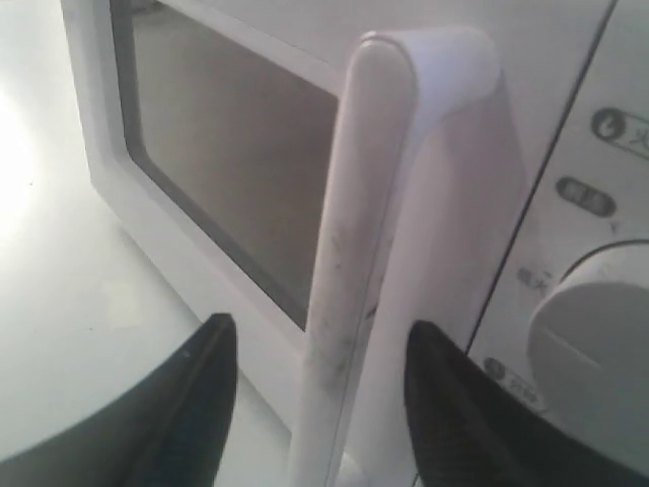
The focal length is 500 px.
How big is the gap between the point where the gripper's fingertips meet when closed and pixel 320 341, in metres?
0.020

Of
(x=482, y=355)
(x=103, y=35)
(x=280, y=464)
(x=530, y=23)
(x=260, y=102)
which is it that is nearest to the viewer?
(x=530, y=23)

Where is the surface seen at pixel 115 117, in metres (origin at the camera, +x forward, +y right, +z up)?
(0.359, -0.149, 0.075)

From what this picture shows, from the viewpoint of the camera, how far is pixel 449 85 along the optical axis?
10.0 centimetres

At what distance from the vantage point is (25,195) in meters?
0.443

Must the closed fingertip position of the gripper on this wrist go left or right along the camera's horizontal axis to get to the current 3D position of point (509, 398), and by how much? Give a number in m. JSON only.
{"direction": "right", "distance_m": 0.032}

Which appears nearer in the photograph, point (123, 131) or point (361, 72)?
point (361, 72)

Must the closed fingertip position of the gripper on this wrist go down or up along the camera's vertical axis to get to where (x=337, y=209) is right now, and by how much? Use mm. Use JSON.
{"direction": "up", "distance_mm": 35}

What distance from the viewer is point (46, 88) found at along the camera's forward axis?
0.641m

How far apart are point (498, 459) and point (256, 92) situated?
0.172 meters

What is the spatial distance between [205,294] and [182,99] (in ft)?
0.374

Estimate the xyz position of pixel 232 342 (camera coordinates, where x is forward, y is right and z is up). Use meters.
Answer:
(0.110, -0.020, -0.026)

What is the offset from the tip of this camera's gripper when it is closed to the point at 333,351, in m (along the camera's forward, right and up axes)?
(0.018, 0.003, -0.004)

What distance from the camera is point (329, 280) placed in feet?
0.421

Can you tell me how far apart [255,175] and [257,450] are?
0.148 meters

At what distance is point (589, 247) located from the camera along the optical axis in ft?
0.338

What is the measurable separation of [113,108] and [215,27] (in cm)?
18.9

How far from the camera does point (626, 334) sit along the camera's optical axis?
91 millimetres

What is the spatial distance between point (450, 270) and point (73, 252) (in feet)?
1.114

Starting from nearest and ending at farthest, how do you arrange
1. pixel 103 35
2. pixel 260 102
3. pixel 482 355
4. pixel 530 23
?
pixel 530 23, pixel 482 355, pixel 260 102, pixel 103 35

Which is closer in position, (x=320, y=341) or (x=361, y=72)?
(x=361, y=72)

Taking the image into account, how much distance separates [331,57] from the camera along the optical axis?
0.148 meters

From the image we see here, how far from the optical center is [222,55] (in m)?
0.221

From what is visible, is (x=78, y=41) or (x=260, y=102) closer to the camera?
(x=260, y=102)

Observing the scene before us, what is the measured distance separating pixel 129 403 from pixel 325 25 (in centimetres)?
11.3

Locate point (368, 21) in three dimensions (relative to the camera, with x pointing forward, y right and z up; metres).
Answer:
(0.131, 0.012, 0.052)

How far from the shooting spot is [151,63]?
0.986 feet
